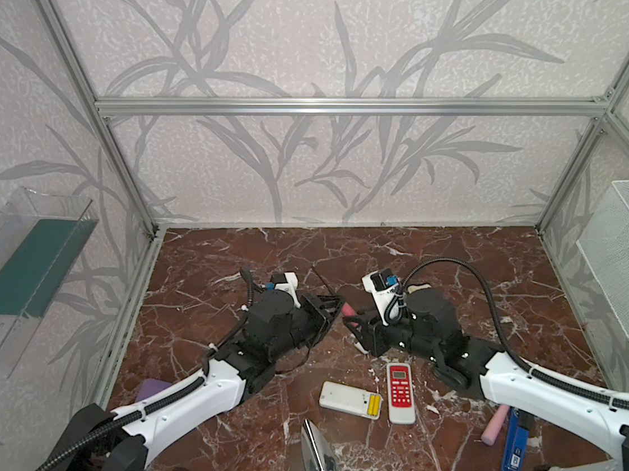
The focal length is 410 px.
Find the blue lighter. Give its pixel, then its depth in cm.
(515, 439), 81.6 cm
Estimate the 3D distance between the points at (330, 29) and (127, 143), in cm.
58.5
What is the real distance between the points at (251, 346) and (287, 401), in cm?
30.1
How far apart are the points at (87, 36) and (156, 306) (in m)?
0.63
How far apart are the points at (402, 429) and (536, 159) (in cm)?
79.6
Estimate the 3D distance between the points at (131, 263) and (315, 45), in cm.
78.8
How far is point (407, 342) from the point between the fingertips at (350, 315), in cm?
14.5
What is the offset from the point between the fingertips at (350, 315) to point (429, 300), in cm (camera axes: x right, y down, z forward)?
11.2, -4.6, -17.5
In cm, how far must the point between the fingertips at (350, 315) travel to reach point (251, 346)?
22.2
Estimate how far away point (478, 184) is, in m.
1.19
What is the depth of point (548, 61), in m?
0.92
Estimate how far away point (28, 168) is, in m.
0.79
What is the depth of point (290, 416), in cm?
88.3
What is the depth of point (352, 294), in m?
1.09
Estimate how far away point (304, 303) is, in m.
0.73
